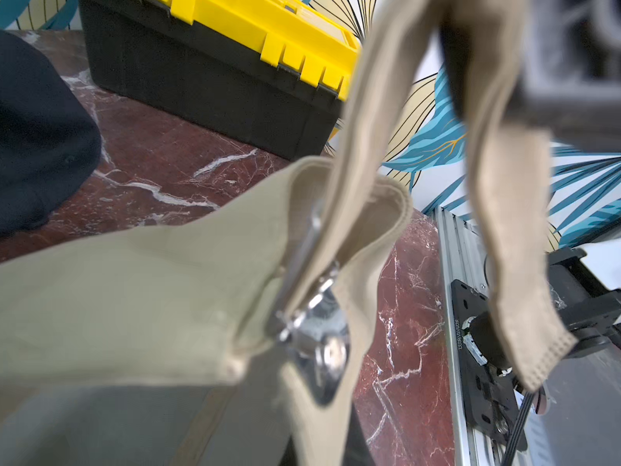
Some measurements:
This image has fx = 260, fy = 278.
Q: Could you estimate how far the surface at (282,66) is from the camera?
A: About 33.2 centimeters
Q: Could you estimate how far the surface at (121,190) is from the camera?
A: About 28.9 centimeters
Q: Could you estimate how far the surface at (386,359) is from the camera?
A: About 28.2 centimeters
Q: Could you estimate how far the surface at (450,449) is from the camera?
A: About 24.4 centimeters
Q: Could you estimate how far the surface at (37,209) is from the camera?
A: About 20.1 centimeters
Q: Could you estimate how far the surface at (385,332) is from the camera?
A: About 30.3 centimeters
